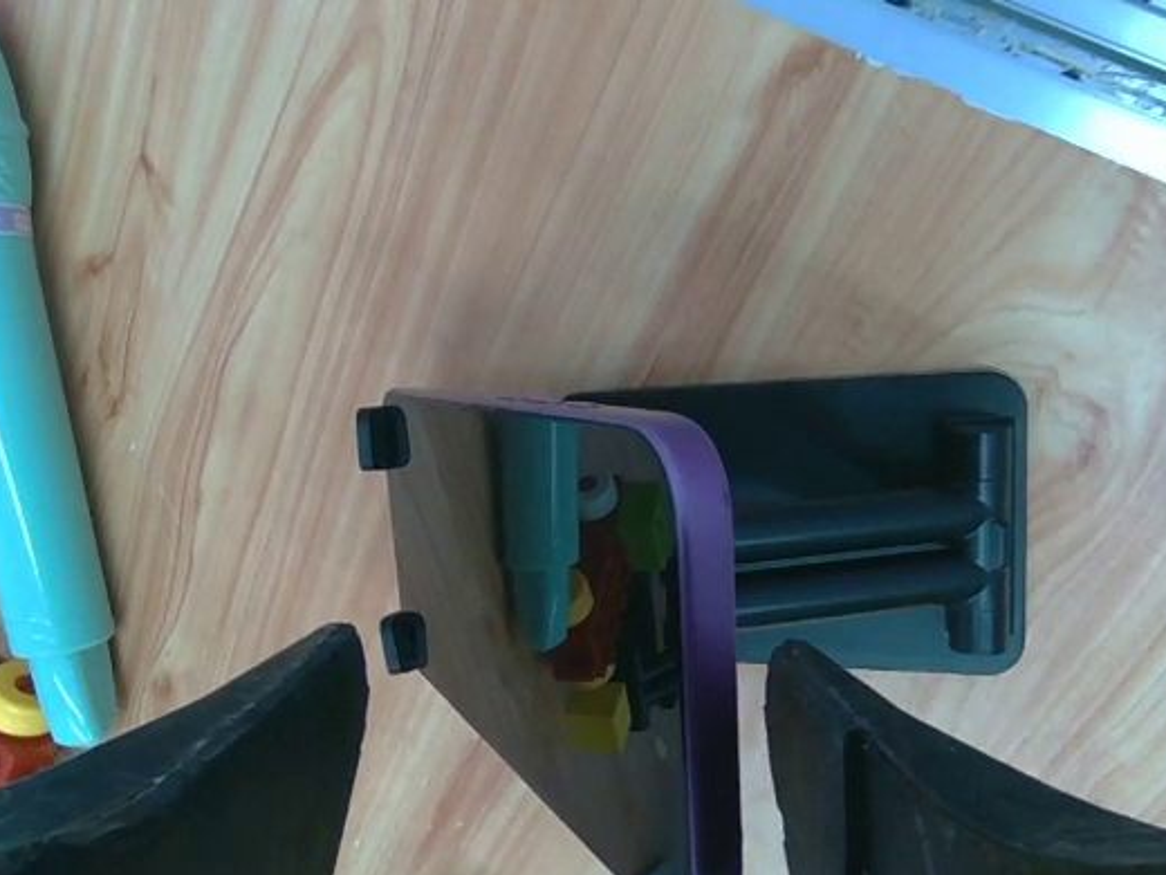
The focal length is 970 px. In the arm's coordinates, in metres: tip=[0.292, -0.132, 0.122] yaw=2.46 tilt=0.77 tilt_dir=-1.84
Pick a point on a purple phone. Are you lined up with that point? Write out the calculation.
Purple phone: at (559, 499)
Going straight down, the gripper lands at: (562, 649)
Offset right in the picture ≈ 0.001 m
Offset up in the picture ≈ 0.024 m
Picture right, in the arm's axes = (cos(yaw), sin(yaw)) = (cos(2.46), sin(2.46)) = (-0.777, 0.630)
Picture up, in the arm's axes = (-sin(yaw), cos(yaw)) = (-0.630, -0.777)
Move = offset right * picture right + offset up * picture up = 0.001 * (-0.777, 0.630) + 0.024 * (-0.630, -0.777) = (-0.016, -0.018) m
Goal = tip + move = (0.292, -0.132) + (-0.016, -0.018) = (0.276, -0.150) m
Length of the move = sqrt((-0.016)^2 + (-0.018)^2) = 0.024 m
Lined up (within 0.02 m)? 0.024 >= 0.02, so no
